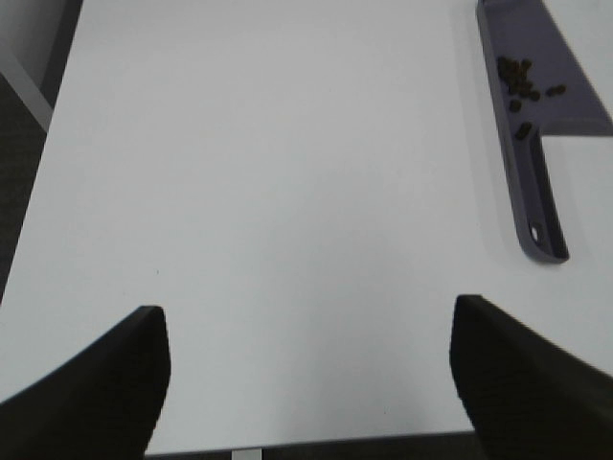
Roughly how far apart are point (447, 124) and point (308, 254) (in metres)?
0.180

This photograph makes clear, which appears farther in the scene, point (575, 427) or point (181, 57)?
point (181, 57)

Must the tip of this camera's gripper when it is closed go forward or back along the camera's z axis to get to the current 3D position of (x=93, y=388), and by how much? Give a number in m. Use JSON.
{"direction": "back", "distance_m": 0.039}

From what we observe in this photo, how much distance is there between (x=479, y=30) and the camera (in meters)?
0.481

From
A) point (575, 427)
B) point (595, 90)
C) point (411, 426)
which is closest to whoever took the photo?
point (575, 427)

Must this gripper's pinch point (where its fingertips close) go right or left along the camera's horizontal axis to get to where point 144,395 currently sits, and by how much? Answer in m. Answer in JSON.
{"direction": "left", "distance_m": 0.035}

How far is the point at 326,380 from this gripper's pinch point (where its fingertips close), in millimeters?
244

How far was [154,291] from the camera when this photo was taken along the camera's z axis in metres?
0.381

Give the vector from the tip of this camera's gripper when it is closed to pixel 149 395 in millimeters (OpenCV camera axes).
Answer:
(-34, 10, -15)

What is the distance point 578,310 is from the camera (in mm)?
364

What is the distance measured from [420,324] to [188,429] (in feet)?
0.605

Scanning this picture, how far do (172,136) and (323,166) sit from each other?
0.476ft

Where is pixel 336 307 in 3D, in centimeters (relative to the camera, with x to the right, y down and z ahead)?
(2.5, 7.7, 37.0)

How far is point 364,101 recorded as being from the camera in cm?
45.5

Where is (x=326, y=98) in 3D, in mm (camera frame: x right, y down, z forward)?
(21, -107, 457)

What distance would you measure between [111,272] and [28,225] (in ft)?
0.299

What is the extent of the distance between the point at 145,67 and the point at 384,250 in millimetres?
302

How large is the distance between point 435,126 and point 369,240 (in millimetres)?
131

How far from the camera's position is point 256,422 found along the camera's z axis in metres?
0.335

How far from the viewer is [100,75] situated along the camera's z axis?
479 mm

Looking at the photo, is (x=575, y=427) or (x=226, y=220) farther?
(x=226, y=220)

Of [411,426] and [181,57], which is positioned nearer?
[411,426]

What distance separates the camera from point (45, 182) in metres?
0.430

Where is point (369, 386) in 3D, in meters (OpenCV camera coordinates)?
(0.047, 0.128, 0.343)

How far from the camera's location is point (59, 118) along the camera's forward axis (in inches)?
18.08

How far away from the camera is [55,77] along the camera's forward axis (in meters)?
0.553

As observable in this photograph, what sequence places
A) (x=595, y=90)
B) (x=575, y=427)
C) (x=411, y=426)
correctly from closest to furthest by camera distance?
(x=575, y=427)
(x=411, y=426)
(x=595, y=90)
